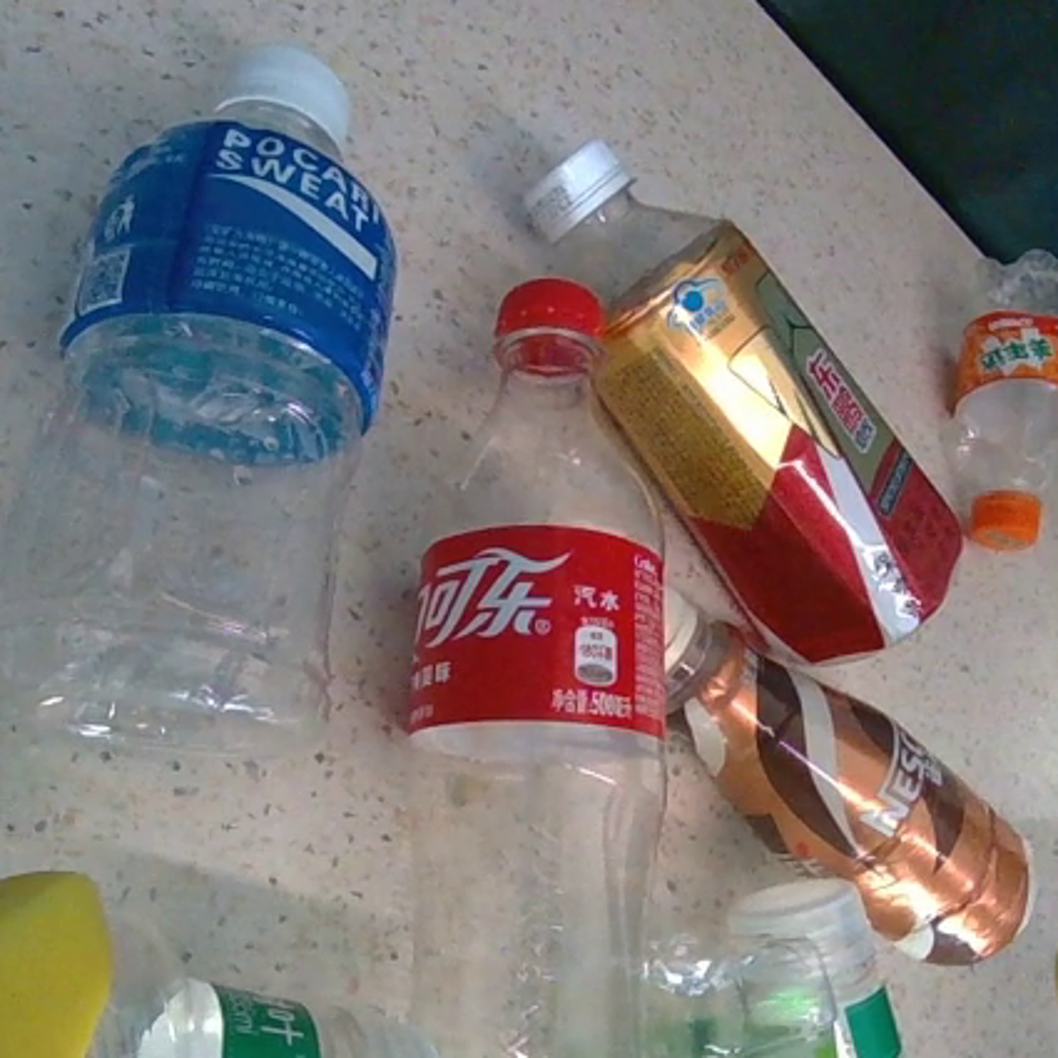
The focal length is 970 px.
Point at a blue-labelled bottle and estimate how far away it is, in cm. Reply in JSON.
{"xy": [110, 613], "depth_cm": 15.7}
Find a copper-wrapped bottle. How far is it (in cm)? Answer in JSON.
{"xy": [825, 775], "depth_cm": 28.3}
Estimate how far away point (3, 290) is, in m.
0.210
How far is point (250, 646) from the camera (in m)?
0.174
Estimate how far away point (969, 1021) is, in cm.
37.6
